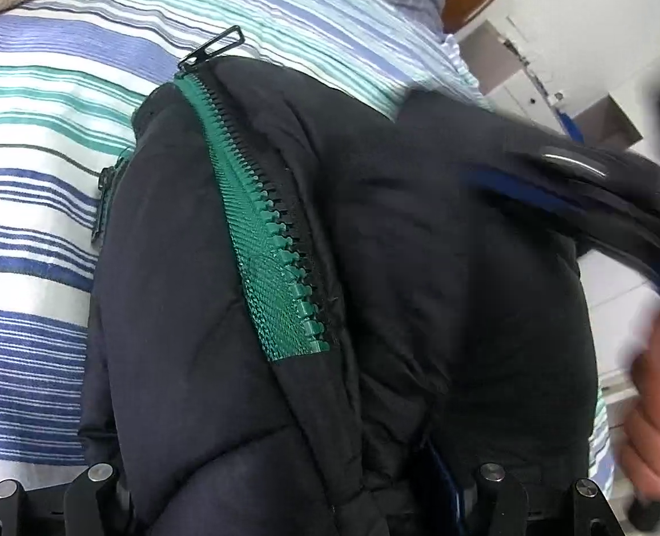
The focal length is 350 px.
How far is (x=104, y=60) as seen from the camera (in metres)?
0.185

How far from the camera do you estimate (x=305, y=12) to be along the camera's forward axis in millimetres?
479

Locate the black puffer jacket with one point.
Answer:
(409, 288)

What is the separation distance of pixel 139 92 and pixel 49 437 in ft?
0.696

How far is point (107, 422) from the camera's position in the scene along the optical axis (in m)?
0.088

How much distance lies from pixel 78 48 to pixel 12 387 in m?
0.236

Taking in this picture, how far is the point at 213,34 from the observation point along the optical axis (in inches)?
11.03

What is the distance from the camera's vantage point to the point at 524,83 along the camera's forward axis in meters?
1.421

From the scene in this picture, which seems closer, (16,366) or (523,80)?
(16,366)

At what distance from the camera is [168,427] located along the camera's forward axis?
67 millimetres

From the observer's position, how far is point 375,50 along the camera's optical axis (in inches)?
22.98

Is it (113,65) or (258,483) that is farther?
(113,65)

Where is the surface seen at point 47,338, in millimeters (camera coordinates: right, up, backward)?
(-115, -25, -108)

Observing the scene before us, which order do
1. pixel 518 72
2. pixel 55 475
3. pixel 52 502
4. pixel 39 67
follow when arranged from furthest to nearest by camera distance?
pixel 518 72 > pixel 39 67 > pixel 55 475 > pixel 52 502

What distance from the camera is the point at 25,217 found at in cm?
11.9

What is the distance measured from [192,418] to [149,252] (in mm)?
43

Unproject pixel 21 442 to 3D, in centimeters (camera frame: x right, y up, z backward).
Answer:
(-11.6, -6.3, -8.3)

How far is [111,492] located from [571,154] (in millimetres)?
172
